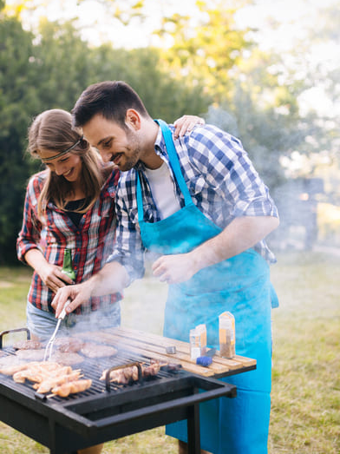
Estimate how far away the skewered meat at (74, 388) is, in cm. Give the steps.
Edges: (52, 394), (92, 381)
Actual size: about 14.2 cm
Size in pixels = sqrt((92 - 52)^2 + (394 - 381)^2) = 42 px
Focal length: about 500 px
Distance from the camera = focal length * actual size / size in pixels = 500 * 14.2 / 42 = 169.0 cm
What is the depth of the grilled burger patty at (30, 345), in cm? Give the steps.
Edges: (13, 345), (44, 344)
Actual size: about 14.7 cm
Size in pixels = sqrt((44 - 13)^2 + (345 - 344)^2) = 31 px
Distance from the camera = focal length * actual size / size in pixels = 500 * 14.7 / 31 = 237.1 cm
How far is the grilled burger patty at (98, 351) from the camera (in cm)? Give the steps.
Edges: (80, 348), (116, 354)
Actual size: about 15.4 cm
Size in pixels = sqrt((116 - 80)^2 + (354 - 348)^2) = 36 px
Distance from the camera = focal length * actual size / size in pixels = 500 * 15.4 / 36 = 213.9 cm
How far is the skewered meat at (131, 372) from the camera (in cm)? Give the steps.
Edges: (100, 380), (161, 365)
Actual size: about 22.7 cm
Size in pixels = sqrt((161 - 100)^2 + (380 - 365)^2) = 63 px
Distance from the camera = focal length * actual size / size in pixels = 500 * 22.7 / 63 = 180.2 cm
